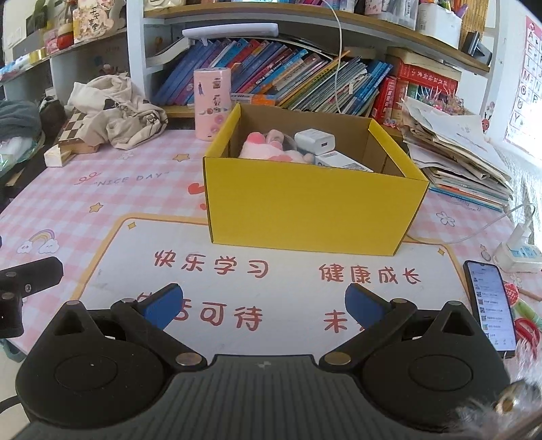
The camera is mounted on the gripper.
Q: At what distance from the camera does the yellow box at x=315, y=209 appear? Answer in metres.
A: 0.268
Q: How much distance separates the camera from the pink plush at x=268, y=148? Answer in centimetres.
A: 29.7
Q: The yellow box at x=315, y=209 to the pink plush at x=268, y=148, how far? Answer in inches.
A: 3.7
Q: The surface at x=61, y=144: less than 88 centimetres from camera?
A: Yes.
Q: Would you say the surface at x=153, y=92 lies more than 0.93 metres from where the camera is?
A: No.
